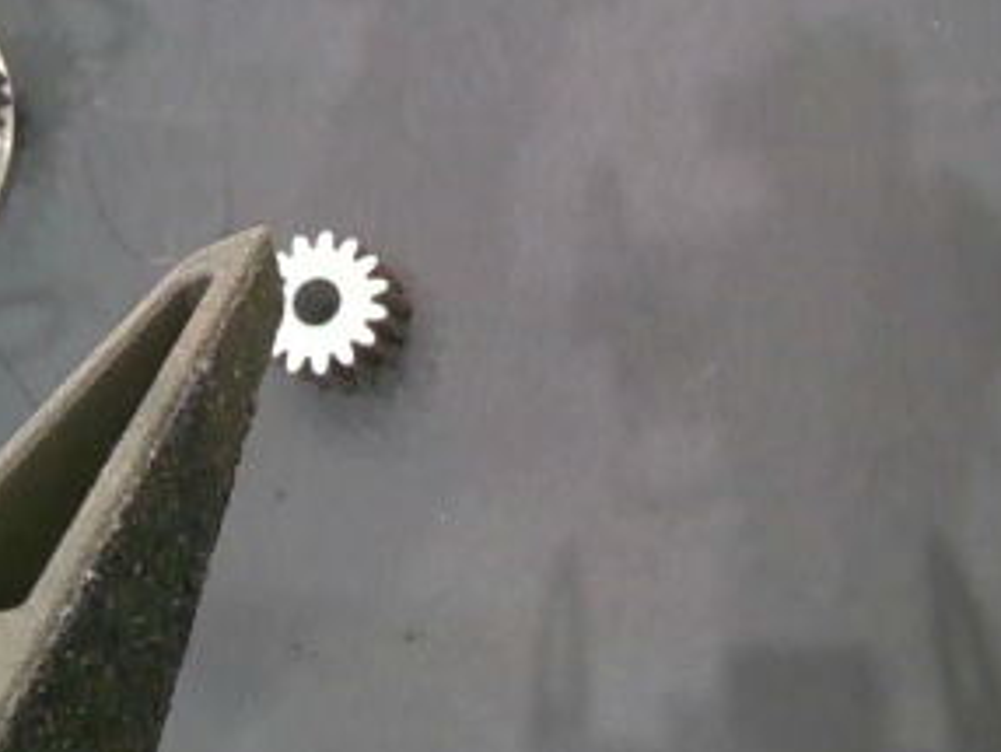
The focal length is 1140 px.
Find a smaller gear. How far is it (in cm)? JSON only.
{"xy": [344, 316], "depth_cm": 32.6}
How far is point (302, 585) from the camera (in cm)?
33.3
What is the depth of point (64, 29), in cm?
39.2
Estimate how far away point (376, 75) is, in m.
0.374
